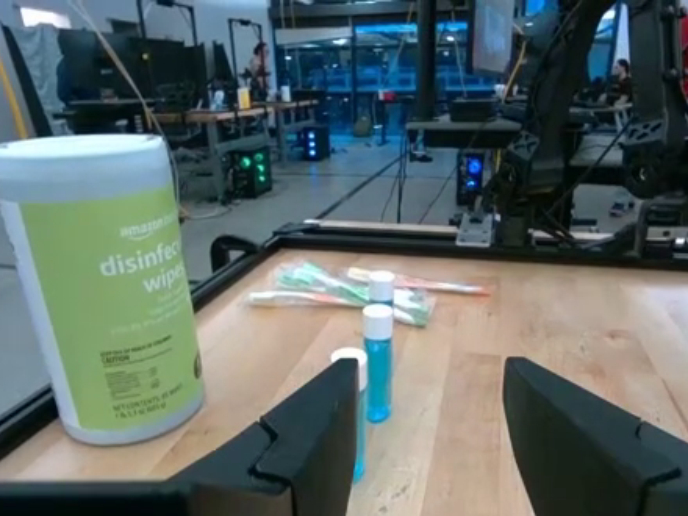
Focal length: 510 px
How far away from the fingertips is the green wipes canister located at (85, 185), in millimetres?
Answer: Approx. 292 millimetres
